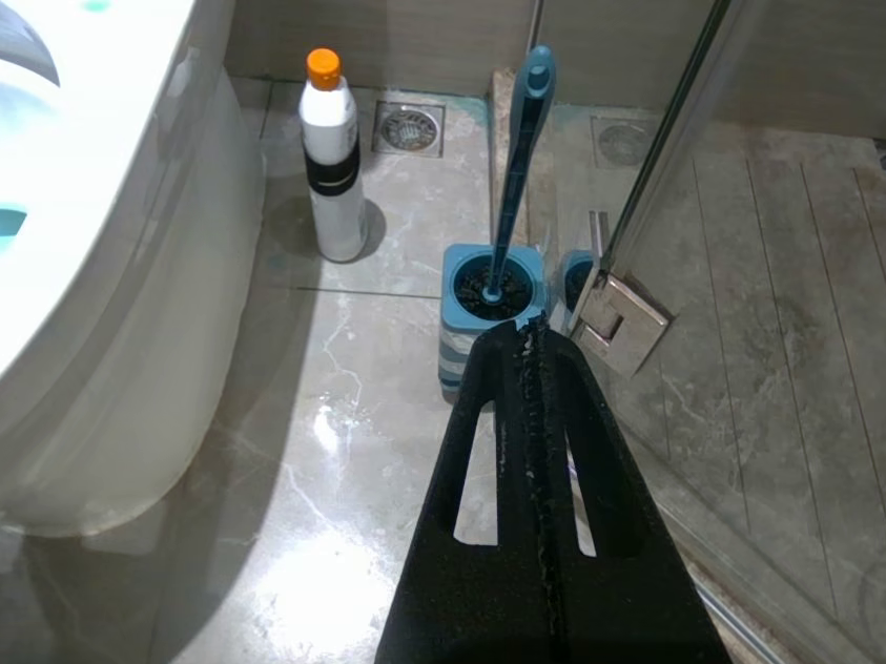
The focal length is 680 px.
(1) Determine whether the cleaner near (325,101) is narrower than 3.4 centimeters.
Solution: no
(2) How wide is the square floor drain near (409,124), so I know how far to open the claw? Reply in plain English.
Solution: I'd say 9.4 centimeters.
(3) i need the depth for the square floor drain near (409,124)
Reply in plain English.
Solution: It's about 94.5 centimeters away.
